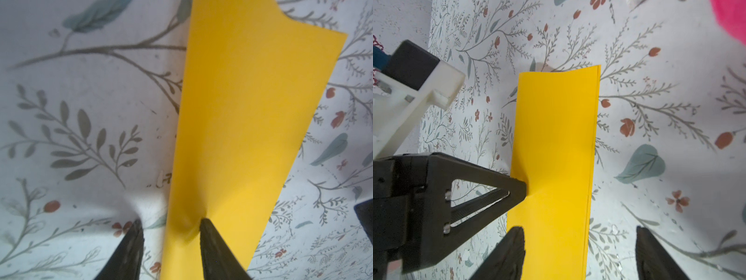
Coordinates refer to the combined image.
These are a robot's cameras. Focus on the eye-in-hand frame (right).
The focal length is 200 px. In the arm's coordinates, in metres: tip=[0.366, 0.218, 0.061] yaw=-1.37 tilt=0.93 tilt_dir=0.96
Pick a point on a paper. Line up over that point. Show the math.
Paper: at (555, 154)
Where the gripper would land: (624, 217)
Gap right in the picture ~ -0.062 m
Gap up in the picture ~ 0.039 m
Picture right, in the arm's axes = (cos(yaw), sin(yaw)) = (cos(-1.37), sin(-1.37)) = (0.199, -0.980)
Picture up, in the arm's axes = (-sin(yaw), cos(yaw)) = (0.980, 0.199)
Move = gap right * picture right + gap up * picture up = -0.062 * (0.199, -0.980) + 0.039 * (0.980, 0.199) = (0.026, 0.069) m
Goal = tip + move = (0.366, 0.218) + (0.026, 0.069) = (0.392, 0.287) m
Distance to move = sqrt(0.026**2 + 0.069**2) = 0.074 m
Lined up to begin with (within 0.02 m)? 0.074 >= 0.02, so no
